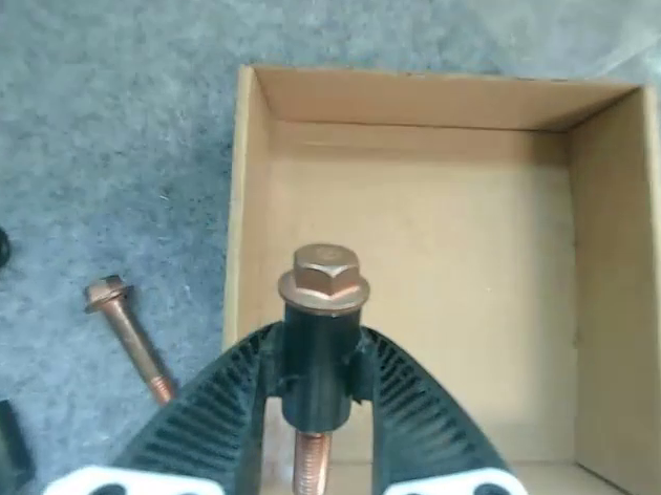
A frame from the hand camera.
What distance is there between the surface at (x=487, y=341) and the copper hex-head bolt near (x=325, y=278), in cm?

The copper hex-head bolt near (x=325, y=278) lies at a distance from the surface at (x=487, y=341) of about 13.0 cm.

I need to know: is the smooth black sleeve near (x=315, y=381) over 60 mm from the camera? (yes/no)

Yes

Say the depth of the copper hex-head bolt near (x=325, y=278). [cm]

The copper hex-head bolt near (x=325, y=278) is at a depth of 10.2 cm.

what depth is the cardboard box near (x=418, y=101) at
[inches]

The distance between the lens and the cardboard box near (x=418, y=101) is 7.4 in.

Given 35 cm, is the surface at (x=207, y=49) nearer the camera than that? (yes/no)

Yes

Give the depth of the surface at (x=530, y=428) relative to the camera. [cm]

Relative to the camera, the surface at (x=530, y=428) sits at a depth of 20.4 cm.

